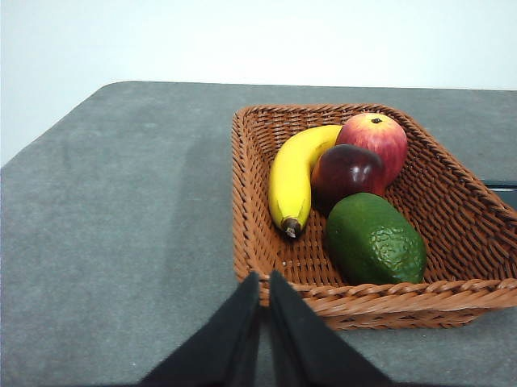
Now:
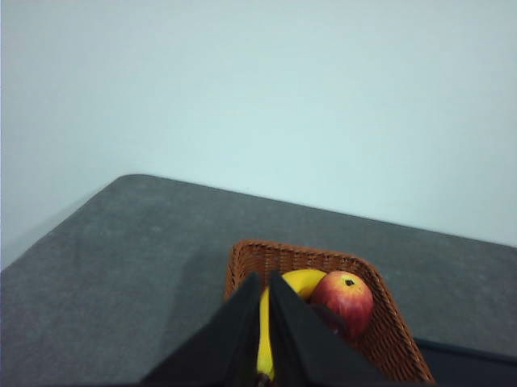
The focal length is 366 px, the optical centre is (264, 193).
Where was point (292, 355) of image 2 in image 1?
on the gripper
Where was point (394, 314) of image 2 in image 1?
[434, 145]
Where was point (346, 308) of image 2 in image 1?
[376, 146]
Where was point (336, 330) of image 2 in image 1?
[367, 168]
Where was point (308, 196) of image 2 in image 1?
[314, 73]
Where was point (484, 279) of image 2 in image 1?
out of view
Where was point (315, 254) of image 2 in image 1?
[331, 109]
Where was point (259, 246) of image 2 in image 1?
[265, 110]
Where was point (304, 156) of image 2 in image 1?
[303, 23]
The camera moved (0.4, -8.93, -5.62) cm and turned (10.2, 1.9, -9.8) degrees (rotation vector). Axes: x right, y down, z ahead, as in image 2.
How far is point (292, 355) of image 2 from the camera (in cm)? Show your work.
Match in image 1: it moves with the camera, so can't triangulate
Estimated depth: about 7.9 cm
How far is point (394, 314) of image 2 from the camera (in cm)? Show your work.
Match in image 1: (434, 145)
Lens distortion: small
Without the rotation = (434, 145) rotated by (-10.2, -1.9, 9.8) degrees = (419, 238)
Shift in y = 238 - 314 = -76 px
Pixels from centre = 238 - 193 = 45 px
Depth = (focal length * move down - pixels from centre * move ahead) / shift = (366 * (-8.93) - 45 * (-5.62)) / (-76) = (-3268.38 - (-252.9)) / (-76) = -3015.48 / (-76) = 39.7 cm
